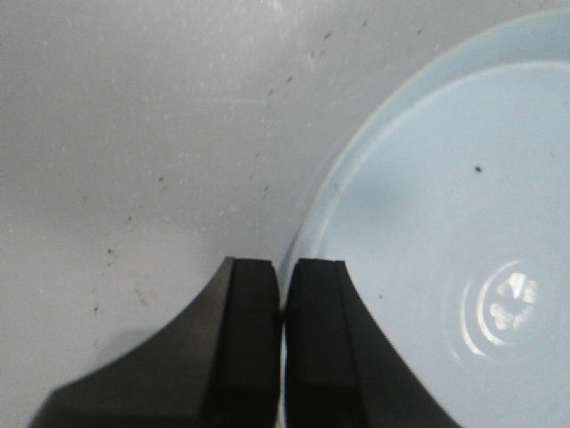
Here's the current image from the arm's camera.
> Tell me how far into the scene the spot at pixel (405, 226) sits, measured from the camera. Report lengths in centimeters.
Somewhere near 14.5 cm.
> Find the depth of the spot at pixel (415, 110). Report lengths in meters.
0.140 m.
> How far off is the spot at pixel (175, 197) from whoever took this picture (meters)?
0.148 m from the camera.
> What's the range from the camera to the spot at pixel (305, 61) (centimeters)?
That's 14.4 cm.
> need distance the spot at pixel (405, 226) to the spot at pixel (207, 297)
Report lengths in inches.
My estimate is 3.0 in.
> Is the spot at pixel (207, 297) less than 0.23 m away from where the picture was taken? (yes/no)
Yes
